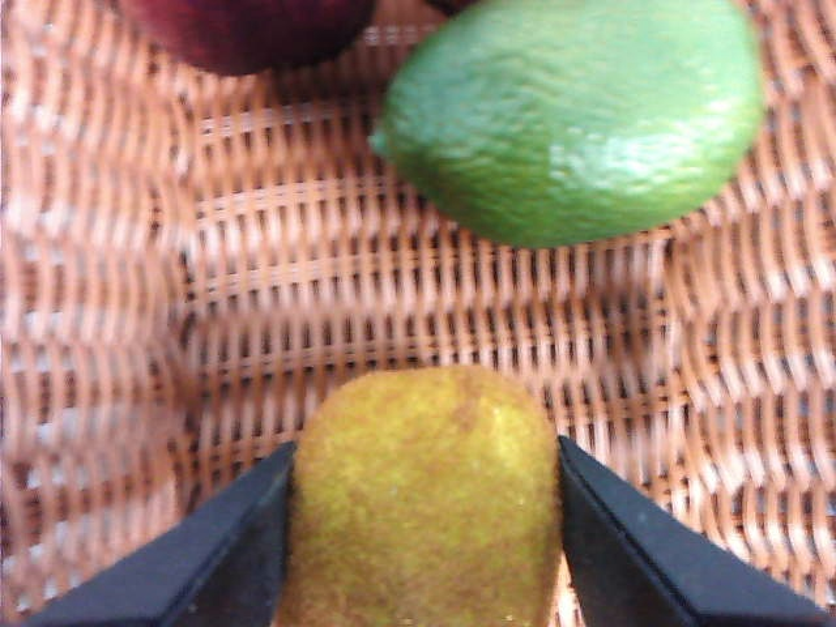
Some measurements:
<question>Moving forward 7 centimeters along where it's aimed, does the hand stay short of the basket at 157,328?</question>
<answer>no</answer>
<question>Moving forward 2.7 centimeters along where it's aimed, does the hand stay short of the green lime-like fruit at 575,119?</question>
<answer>no</answer>
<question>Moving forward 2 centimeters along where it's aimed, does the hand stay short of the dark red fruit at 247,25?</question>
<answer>yes</answer>
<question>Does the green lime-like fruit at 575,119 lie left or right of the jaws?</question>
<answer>Should be right.</answer>
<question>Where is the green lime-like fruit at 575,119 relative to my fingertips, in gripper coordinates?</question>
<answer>It's 1.1 inches right, 2.6 inches up and 0.7 inches forward.</answer>
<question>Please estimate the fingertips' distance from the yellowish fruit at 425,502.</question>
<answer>1.1 inches.</answer>
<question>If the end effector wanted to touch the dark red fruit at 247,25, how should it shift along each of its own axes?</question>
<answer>The hand-frame displacement from the fingertips to the dark red fruit at 247,25 is 1.5 inches left, 3.3 inches up and 1.4 inches forward.</answer>
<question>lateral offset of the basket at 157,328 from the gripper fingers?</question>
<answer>About 2.6 inches left.</answer>
